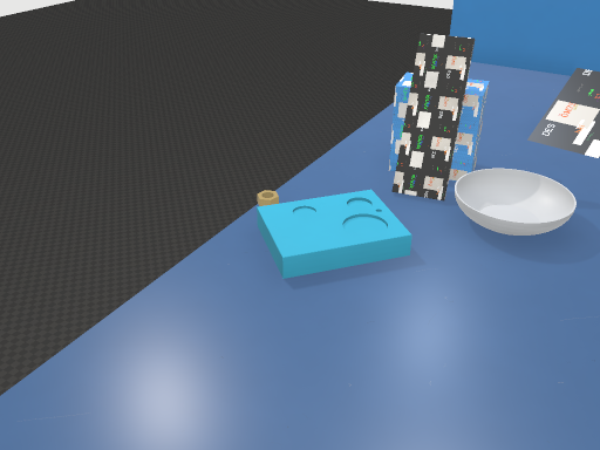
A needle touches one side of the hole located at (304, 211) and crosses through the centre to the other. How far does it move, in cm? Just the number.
2.9
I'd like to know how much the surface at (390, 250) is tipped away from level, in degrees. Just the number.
90
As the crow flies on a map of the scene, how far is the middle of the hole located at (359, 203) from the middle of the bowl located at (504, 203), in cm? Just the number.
19.1
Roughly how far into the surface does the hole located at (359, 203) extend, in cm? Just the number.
0.4
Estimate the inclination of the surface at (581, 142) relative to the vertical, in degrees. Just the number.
68
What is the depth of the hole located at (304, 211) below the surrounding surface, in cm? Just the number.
0.3
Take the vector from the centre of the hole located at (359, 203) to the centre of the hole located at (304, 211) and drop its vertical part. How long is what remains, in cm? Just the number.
7.1
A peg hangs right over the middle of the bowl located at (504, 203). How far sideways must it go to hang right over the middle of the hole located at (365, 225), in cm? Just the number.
19.7
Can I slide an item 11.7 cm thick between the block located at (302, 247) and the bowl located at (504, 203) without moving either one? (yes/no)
No
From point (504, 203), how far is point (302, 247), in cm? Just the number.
30.4
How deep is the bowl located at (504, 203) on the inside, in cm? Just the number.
3.6
